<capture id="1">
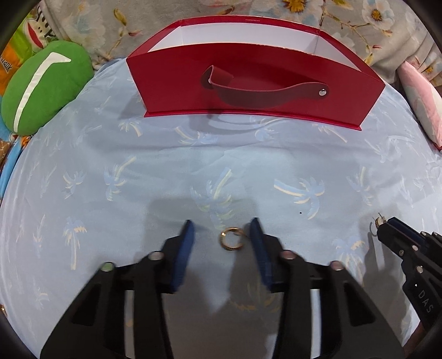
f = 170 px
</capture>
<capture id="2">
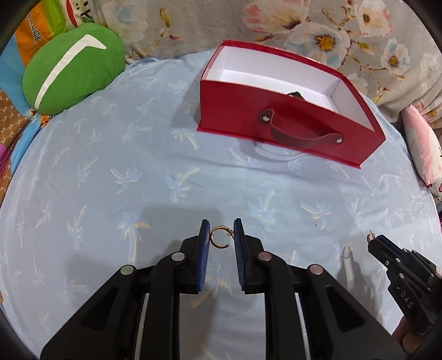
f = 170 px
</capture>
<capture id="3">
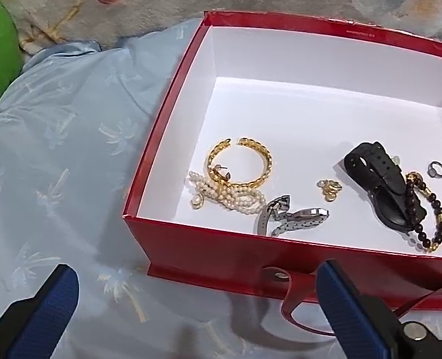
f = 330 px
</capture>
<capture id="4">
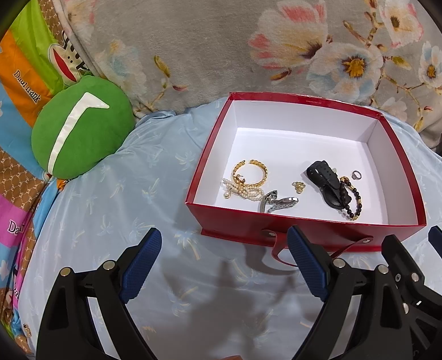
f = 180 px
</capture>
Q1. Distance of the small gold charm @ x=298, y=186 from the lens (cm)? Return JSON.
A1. {"answer_cm": 26.8}

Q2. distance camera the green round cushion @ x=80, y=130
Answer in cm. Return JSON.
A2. {"answer_cm": 36.1}

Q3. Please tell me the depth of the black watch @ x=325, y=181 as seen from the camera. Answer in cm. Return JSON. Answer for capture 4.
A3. {"answer_cm": 23.9}

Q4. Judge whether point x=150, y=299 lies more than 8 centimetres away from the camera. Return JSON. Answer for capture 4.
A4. {"answer": true}

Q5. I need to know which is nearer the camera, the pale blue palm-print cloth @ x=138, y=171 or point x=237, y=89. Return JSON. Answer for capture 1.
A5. {"answer": "point x=237, y=89"}

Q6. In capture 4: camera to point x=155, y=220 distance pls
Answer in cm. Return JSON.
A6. {"answer_cm": 27.6}

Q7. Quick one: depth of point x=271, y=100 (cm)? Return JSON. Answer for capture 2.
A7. {"answer_cm": 19.7}

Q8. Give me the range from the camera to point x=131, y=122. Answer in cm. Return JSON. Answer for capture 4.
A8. {"answer_cm": 48.5}

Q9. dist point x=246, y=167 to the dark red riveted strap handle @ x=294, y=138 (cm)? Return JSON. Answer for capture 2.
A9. {"answer_cm": 7.6}

